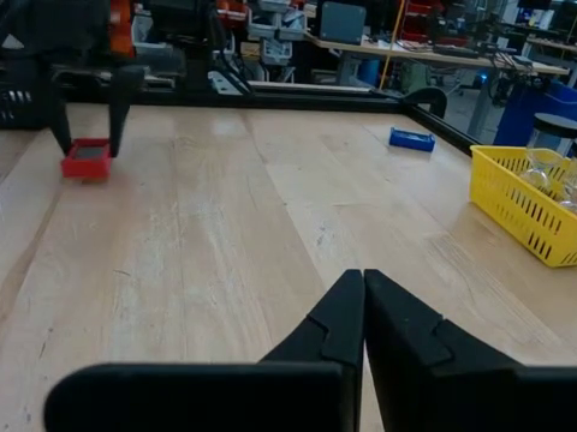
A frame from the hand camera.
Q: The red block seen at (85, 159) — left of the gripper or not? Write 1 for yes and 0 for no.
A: 1
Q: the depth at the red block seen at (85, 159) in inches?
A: Around 13.7in
